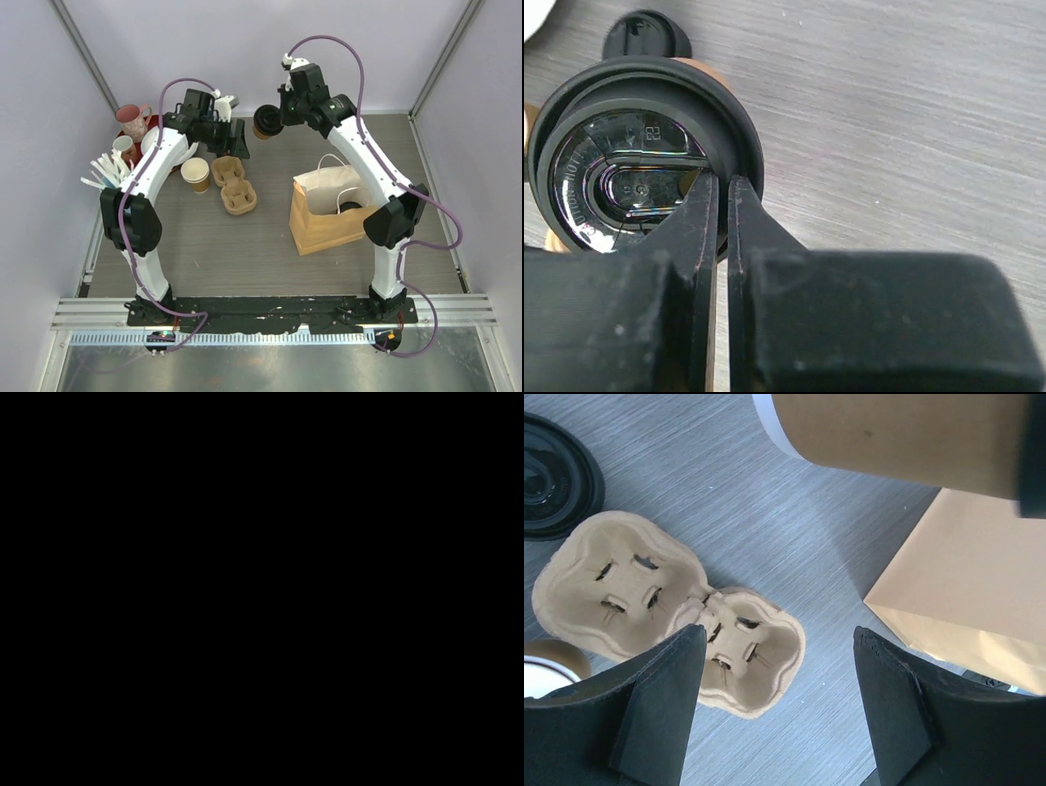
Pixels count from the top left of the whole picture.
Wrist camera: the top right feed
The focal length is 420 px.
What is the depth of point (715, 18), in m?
0.457
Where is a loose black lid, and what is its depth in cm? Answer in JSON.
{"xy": [645, 37], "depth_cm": 41.8}
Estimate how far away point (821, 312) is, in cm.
3.3
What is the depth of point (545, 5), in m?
0.447
